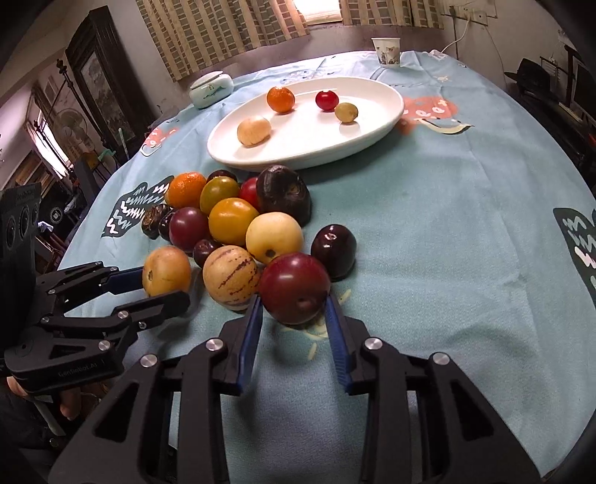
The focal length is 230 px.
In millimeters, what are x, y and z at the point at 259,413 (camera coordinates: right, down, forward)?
(-20, 95, 101)

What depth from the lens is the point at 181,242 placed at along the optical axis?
6.98 inches

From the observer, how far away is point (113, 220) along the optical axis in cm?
28.0

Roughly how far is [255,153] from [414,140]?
0.19 metres

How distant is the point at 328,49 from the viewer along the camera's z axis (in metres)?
0.85

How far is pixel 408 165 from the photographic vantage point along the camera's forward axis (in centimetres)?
18.6

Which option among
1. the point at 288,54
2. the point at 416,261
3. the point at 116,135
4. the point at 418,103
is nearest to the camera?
the point at 416,261

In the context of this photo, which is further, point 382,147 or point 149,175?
point 149,175

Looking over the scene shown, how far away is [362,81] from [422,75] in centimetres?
20.2

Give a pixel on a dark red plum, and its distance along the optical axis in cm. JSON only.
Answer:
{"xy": [294, 287], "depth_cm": 11.1}

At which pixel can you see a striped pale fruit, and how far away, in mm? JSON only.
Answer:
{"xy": [231, 277], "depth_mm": 126}

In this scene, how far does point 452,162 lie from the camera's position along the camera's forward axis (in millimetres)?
172

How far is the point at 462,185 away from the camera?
154mm

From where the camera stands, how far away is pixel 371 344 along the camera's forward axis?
7.7 cm

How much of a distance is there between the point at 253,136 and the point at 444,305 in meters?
0.26

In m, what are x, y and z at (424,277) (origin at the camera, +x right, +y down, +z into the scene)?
(0.080, 0.021, 0.124)

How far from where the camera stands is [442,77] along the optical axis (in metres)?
0.29

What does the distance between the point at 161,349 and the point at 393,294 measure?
0.17 metres
